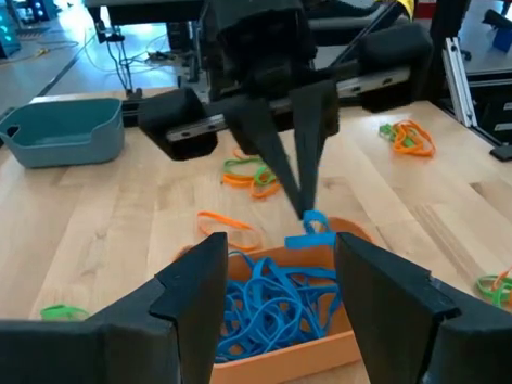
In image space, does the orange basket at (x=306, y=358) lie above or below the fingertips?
In the photo, the orange basket at (x=306, y=358) is below the fingertips.
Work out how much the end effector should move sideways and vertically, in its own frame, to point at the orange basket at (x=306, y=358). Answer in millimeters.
Move 22 millimeters to the right and 110 millimeters down.
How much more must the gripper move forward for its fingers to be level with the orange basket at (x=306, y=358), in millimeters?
Estimated 67 millimeters.
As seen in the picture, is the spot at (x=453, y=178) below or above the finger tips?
The spot at (x=453, y=178) appears above the finger tips in the picture.
